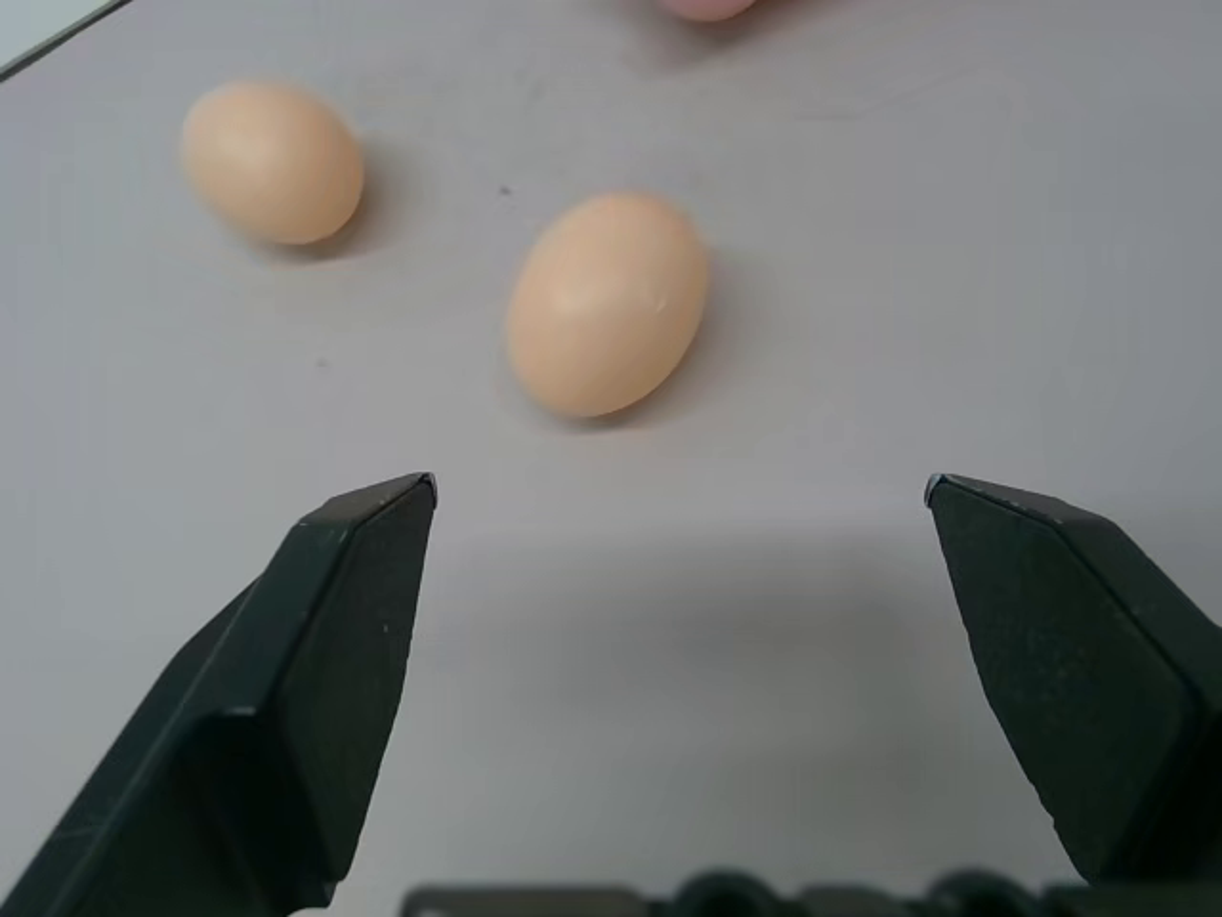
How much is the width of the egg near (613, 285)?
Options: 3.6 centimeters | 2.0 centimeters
3.6 centimeters
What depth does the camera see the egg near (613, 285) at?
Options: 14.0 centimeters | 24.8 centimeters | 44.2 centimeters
14.0 centimeters
